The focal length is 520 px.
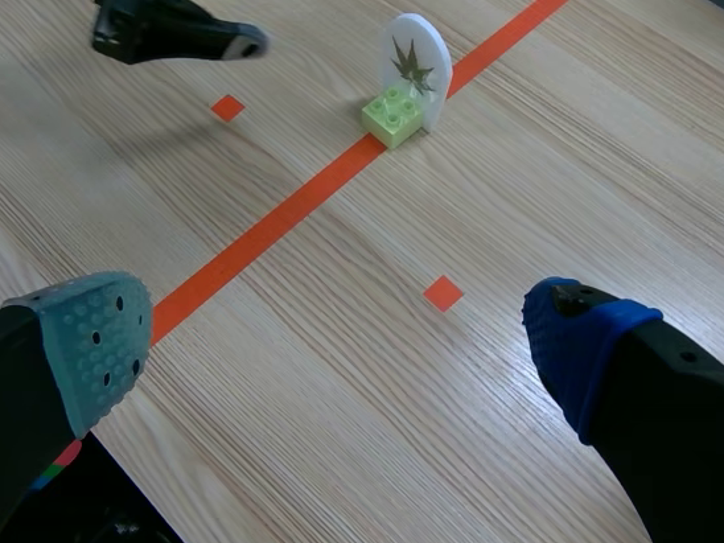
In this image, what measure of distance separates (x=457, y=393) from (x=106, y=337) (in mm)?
244

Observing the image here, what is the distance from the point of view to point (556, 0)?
456 mm

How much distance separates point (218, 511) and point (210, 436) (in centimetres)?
4.1

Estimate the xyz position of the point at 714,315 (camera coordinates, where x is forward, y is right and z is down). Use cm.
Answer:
(33.3, 23.7, 2.9)

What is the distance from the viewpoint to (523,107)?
40.4cm

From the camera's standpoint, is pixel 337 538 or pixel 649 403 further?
pixel 337 538

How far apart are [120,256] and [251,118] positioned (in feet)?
0.459

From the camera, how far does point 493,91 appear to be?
16.17 inches

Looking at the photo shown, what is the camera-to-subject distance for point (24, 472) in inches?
3.28

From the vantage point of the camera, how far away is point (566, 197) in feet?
1.215

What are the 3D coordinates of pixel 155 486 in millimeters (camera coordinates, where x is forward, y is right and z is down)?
(288, -115, 120)

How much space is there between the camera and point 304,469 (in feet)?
0.959

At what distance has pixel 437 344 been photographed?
1.062ft

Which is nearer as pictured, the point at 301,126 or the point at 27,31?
the point at 301,126

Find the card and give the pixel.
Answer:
[418, 54]

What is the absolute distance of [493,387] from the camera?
0.312 m

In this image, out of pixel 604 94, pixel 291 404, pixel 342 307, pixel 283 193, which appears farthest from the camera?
pixel 604 94

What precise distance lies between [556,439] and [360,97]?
28.4cm
